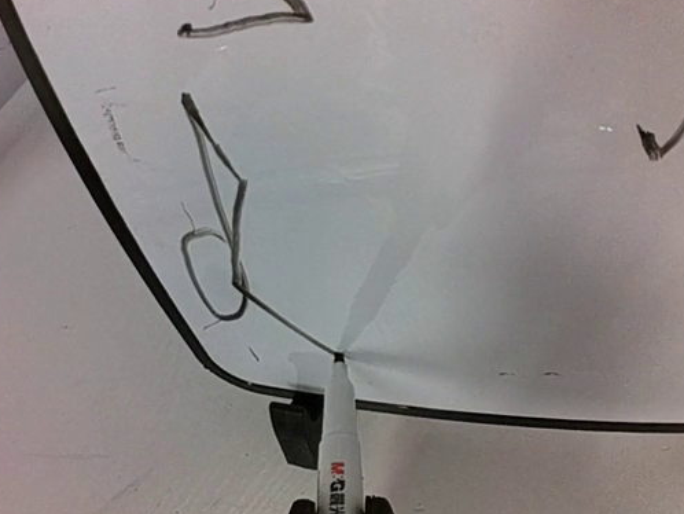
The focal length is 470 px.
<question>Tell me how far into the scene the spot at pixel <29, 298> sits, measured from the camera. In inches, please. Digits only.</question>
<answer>10</answer>
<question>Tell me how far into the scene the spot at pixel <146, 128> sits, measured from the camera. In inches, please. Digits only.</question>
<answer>4</answer>
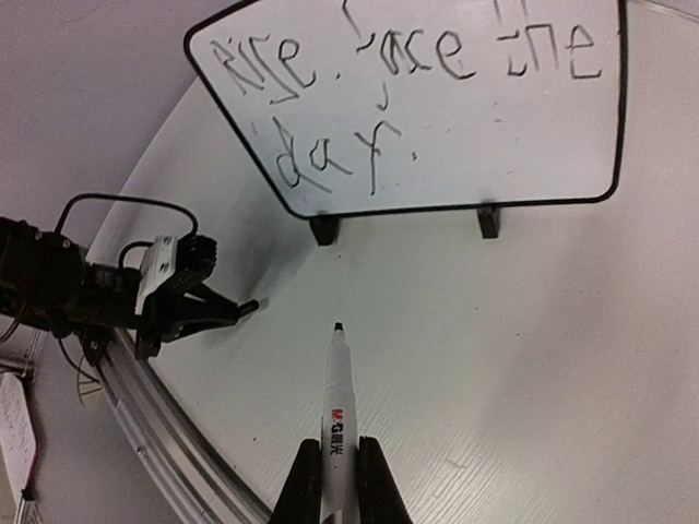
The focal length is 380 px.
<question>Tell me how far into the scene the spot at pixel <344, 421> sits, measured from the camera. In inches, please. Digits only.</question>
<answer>4</answer>
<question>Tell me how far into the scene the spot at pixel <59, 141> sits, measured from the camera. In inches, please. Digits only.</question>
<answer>21</answer>
